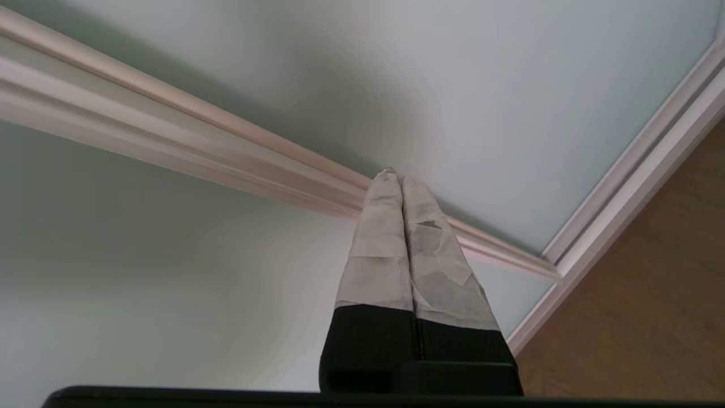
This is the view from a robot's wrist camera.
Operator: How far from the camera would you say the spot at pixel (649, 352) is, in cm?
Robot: 54.9 cm
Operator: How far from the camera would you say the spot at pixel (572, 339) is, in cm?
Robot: 60.7 cm
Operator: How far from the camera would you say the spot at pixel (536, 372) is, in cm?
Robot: 62.5 cm
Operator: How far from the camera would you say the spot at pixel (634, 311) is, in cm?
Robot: 57.1 cm
